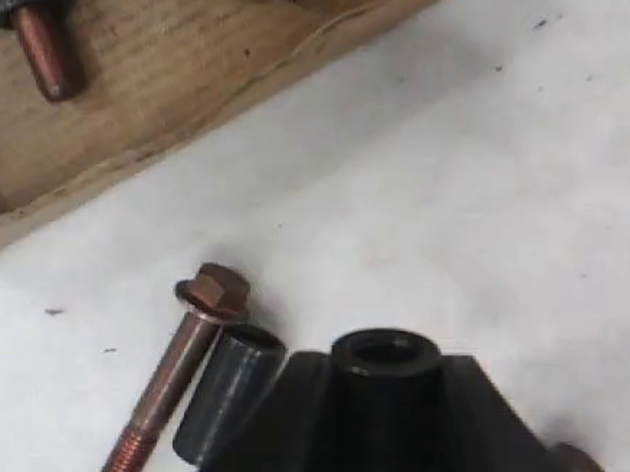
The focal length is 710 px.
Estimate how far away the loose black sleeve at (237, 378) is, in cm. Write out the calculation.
Real size ≈ 3.7 cm
Edges: (194, 465), (261, 330)
Size in pixels = √((261 − 194)² + (465 − 330)²) = 151 px
Depth = focal length × real size / size in pixels = 710 × 3.7 / 151 = 17.4 cm
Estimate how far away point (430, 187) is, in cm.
18.5
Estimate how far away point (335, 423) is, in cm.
10.7
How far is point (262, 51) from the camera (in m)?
0.184
